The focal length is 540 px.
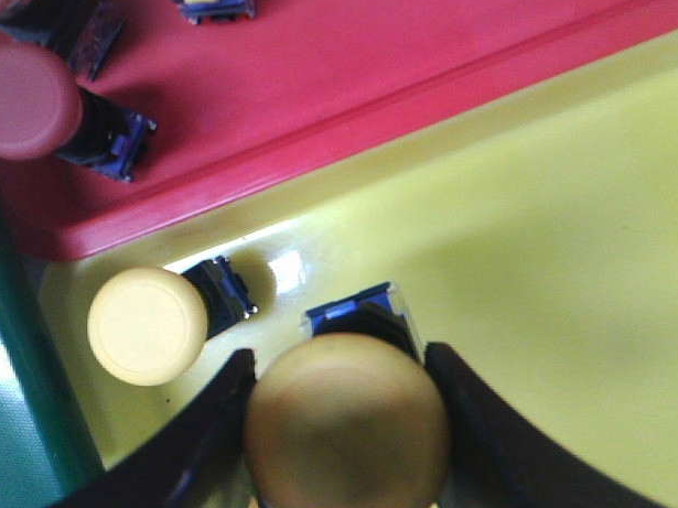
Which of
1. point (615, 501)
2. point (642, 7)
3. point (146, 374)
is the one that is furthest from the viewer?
point (642, 7)

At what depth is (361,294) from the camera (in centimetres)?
13.2

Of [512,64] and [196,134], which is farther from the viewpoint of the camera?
[196,134]

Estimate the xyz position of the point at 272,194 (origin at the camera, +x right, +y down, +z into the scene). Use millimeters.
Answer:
(-28, -25, 229)

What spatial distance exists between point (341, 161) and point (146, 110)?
100 mm

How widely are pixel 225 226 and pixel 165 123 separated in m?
0.057

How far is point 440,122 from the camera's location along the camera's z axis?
21.8 centimetres

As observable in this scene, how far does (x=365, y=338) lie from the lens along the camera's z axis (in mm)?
94

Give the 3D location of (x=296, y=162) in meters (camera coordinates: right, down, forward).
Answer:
(-0.018, -0.037, 0.221)

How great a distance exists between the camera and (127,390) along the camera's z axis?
0.242 metres

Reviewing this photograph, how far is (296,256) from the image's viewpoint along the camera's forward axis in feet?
0.827

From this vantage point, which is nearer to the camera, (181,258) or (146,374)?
(146,374)

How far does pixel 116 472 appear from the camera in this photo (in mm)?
72

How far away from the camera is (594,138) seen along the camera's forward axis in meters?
0.247

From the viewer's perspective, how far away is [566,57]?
216 millimetres

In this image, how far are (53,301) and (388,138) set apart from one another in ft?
0.489

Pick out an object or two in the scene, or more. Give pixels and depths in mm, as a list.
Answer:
- yellow tray [562, 276]: 249 mm
- red button [33, 99]: 177 mm
- yellow button [347, 424]: 87 mm
- red tray [353, 88]: 248 mm

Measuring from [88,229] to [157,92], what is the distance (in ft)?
0.241
